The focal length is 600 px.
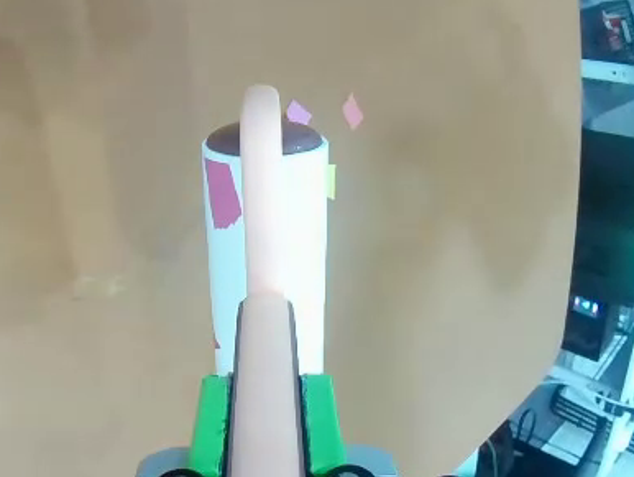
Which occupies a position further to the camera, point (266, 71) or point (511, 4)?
point (511, 4)

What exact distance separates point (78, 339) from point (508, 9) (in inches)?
17.55

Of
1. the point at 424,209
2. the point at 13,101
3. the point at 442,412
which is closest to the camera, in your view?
the point at 13,101

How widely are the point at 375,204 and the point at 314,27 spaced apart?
132 mm

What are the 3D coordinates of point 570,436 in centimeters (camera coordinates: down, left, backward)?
(118.8, -157.4, -329.5)

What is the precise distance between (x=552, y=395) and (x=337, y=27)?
10.884 feet

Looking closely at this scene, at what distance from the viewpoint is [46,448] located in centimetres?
26.6

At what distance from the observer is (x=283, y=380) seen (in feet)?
0.443

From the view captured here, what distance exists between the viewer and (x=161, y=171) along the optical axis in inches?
11.21

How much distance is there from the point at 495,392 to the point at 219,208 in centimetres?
56.1

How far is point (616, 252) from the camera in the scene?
155.4 cm

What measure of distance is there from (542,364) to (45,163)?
0.691m

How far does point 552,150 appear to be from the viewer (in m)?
0.615

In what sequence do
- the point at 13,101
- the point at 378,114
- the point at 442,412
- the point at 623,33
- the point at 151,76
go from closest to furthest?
the point at 13,101 < the point at 151,76 < the point at 378,114 < the point at 442,412 < the point at 623,33

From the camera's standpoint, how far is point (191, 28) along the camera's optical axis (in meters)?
0.279

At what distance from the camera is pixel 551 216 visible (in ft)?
2.129

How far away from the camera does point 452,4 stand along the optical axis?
430 millimetres

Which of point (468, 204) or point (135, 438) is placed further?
point (468, 204)

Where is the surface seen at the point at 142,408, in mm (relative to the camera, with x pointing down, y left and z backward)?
(92, 94, -304)

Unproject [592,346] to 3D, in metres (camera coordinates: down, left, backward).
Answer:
(0.471, -1.245, -2.464)

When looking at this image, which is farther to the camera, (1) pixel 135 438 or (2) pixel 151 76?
(1) pixel 135 438

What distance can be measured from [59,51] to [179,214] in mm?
103

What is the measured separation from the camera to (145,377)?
30.2 cm
